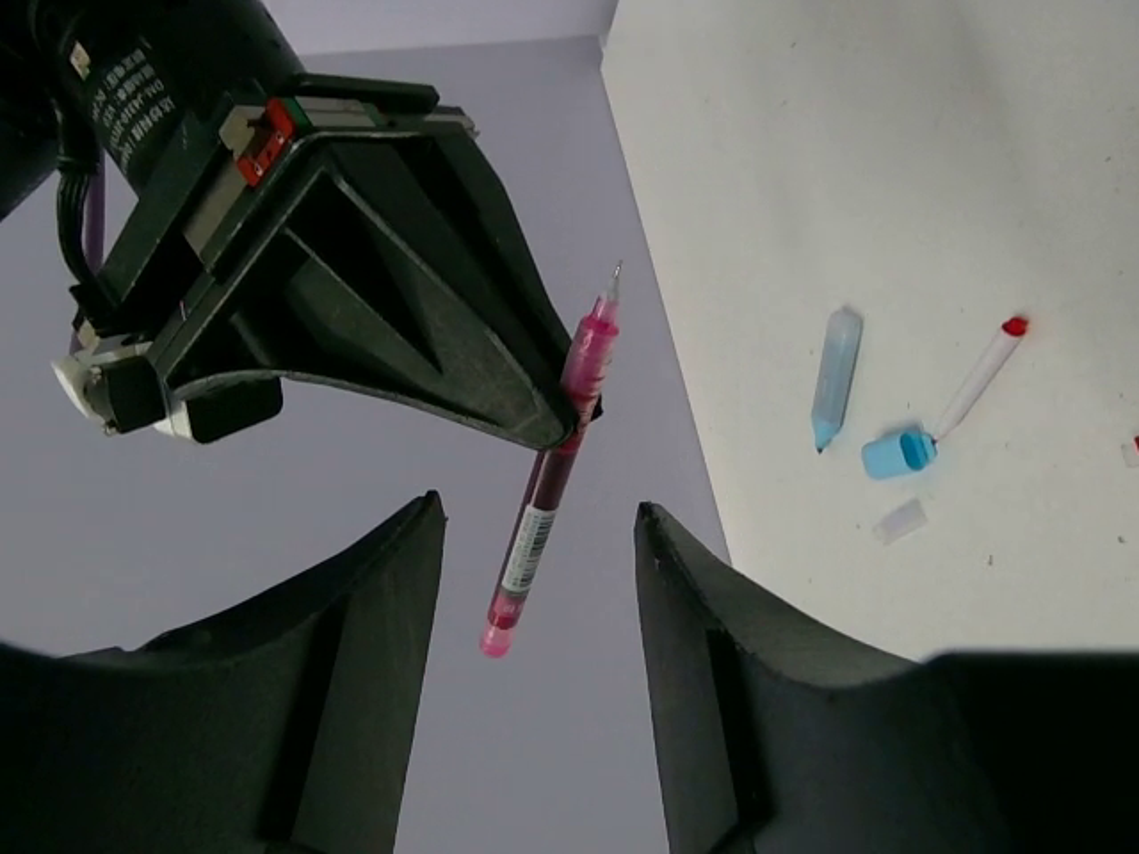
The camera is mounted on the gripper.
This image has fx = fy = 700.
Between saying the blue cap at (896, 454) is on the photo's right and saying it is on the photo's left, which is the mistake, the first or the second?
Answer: the second
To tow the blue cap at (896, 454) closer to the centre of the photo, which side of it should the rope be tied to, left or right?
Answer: left
